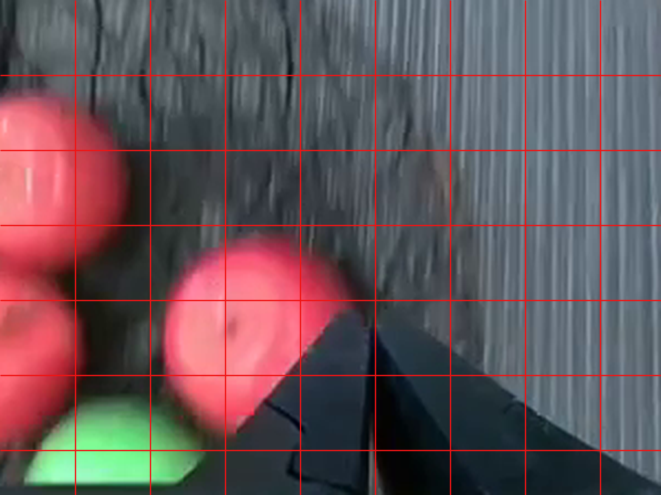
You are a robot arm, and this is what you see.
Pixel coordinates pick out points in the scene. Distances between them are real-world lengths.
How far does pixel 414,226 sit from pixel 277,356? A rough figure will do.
4 in
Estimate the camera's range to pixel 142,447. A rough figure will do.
11 in
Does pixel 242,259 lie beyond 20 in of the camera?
No
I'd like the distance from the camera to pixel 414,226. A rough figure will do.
14 in
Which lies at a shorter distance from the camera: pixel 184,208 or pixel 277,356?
Pixel 277,356
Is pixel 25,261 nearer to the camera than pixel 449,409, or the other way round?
Pixel 449,409
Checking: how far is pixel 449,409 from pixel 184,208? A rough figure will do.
12 in
